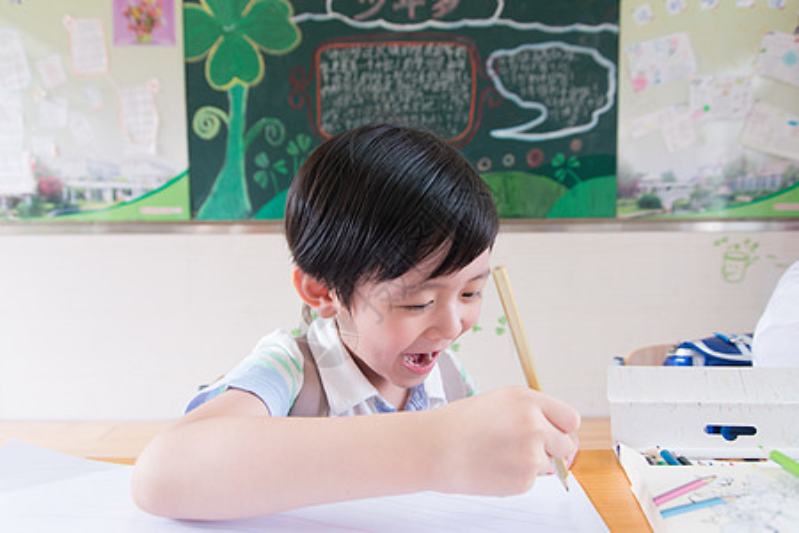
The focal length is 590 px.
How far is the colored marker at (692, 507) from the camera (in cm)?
47.2
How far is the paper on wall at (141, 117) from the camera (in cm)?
210.0
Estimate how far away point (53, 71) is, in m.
2.09
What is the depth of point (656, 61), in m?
2.08
